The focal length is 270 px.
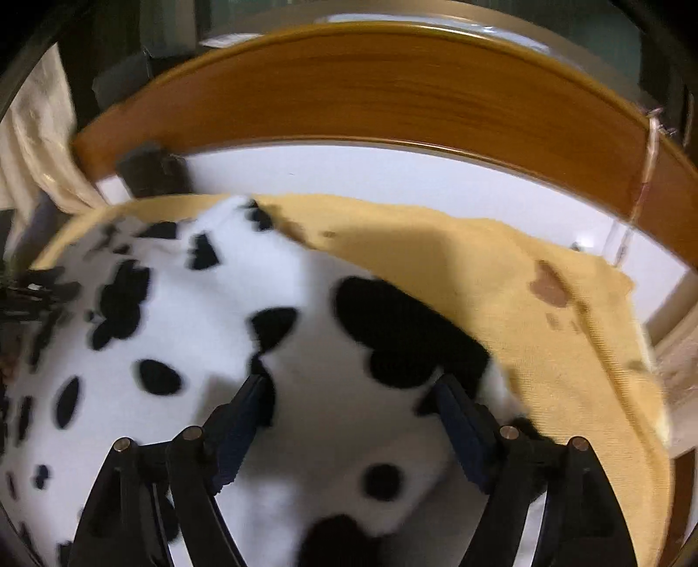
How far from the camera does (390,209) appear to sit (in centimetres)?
21.0

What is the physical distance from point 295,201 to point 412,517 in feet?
0.767

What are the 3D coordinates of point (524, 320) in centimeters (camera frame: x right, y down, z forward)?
(10.6, 0.9, 14.0)

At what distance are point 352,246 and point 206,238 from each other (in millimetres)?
105

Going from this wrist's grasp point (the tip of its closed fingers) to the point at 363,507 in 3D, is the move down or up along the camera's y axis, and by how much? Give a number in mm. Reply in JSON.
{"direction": "down", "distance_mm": 40}

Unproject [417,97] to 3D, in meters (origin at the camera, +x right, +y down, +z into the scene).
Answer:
(0.053, -0.169, 0.165)

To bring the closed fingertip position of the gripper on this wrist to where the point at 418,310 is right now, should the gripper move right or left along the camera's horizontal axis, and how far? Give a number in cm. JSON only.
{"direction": "right", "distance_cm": 3.1}

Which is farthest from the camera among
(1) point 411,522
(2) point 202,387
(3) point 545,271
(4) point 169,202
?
(4) point 169,202

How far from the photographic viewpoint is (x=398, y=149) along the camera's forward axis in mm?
208

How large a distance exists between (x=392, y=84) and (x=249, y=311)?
0.203 meters

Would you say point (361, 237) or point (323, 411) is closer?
point (323, 411)

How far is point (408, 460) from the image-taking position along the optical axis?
0.091 meters

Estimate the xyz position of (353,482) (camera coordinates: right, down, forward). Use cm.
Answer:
(0.0, 6.8, 8.7)

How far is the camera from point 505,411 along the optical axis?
0.098 m

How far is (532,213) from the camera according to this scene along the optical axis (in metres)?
0.212

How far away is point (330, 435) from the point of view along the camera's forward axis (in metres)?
0.098

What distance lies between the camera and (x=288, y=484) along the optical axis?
0.085 m

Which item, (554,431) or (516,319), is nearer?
(554,431)

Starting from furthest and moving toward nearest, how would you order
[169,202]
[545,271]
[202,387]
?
[169,202], [545,271], [202,387]

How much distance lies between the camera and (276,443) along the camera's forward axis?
0.095 m

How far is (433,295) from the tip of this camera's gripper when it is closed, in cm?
6.5

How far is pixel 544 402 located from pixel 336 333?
11.6cm

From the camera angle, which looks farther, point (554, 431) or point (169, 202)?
point (169, 202)

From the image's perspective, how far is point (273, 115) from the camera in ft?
0.657

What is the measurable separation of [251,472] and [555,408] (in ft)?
0.492

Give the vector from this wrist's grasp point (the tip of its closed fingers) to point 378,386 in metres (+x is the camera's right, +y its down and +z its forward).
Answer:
(0.010, -0.002, -0.019)
